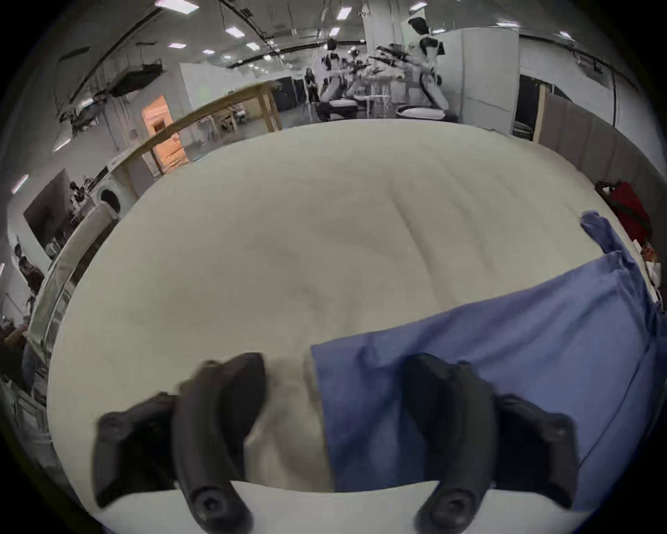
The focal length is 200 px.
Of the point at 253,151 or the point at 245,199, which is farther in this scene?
the point at 253,151

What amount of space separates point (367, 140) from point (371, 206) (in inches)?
11.25

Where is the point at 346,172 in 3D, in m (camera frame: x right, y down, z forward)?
(0.019, -0.142, 0.273)

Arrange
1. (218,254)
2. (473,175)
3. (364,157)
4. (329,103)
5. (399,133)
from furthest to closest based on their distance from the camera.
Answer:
1. (329,103)
2. (399,133)
3. (364,157)
4. (473,175)
5. (218,254)

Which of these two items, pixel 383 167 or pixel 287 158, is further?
pixel 287 158

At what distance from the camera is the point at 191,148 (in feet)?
14.702

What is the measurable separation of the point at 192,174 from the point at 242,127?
6361mm

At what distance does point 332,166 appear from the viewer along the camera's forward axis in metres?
0.294

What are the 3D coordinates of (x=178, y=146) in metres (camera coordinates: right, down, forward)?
(-5.088, -3.975, 4.331)

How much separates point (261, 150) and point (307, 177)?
0.304m

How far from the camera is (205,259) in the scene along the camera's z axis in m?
0.194

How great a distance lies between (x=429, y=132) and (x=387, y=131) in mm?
127

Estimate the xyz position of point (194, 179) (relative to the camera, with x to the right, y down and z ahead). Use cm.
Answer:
(-39.5, -24.9, 43.1)

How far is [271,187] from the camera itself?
0.907 feet

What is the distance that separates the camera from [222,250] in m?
0.198

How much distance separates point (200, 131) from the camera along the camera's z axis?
416.0 centimetres

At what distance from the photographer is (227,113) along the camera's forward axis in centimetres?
396.8

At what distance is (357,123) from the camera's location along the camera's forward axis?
1.814ft

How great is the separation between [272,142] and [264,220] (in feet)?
1.431

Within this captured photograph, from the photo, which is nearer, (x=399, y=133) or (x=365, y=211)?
(x=365, y=211)

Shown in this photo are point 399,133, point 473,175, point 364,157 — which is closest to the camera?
point 473,175

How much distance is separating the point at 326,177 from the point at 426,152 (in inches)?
8.65

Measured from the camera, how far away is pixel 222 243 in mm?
206
